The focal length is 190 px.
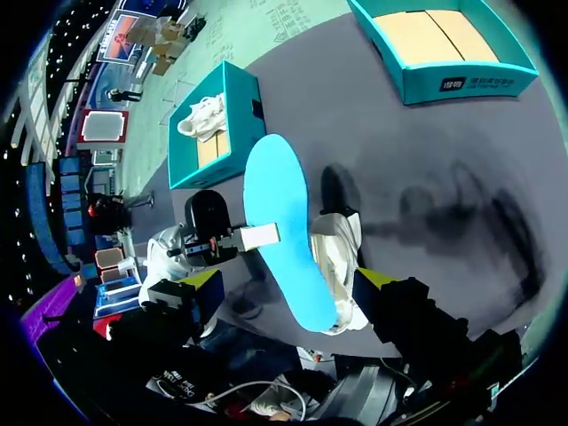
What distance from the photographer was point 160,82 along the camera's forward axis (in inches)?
120.12

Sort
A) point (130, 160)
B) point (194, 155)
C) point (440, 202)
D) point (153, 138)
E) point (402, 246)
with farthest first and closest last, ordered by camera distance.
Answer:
point (130, 160) > point (153, 138) > point (194, 155) > point (402, 246) > point (440, 202)

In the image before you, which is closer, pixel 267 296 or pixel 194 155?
pixel 267 296

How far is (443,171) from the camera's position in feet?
0.899

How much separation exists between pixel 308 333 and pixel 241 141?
0.574 meters

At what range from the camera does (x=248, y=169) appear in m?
0.235

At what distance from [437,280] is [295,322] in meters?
0.424

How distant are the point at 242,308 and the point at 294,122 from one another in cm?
66.9

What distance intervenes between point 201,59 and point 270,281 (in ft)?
10.425

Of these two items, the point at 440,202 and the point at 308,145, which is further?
the point at 308,145

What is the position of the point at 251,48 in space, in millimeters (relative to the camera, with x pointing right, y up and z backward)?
(-401, 1713, -1517)

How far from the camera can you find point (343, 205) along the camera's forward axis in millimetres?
402

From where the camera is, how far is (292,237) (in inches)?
7.93

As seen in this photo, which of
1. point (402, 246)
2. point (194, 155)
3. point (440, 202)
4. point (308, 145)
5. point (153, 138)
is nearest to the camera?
point (440, 202)

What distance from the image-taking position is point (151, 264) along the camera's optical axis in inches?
12.31

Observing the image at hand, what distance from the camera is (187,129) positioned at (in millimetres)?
555

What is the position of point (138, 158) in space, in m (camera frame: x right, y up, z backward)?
(-4.196, 1.276, -3.915)

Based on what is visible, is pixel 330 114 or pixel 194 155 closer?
pixel 330 114

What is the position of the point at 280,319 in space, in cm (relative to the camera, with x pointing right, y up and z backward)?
(-2.3, -37.7, -53.3)

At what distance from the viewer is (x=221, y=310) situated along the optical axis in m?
0.729

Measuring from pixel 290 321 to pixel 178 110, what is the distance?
829 millimetres

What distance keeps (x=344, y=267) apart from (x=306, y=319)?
148 millimetres

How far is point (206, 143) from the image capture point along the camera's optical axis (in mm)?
655
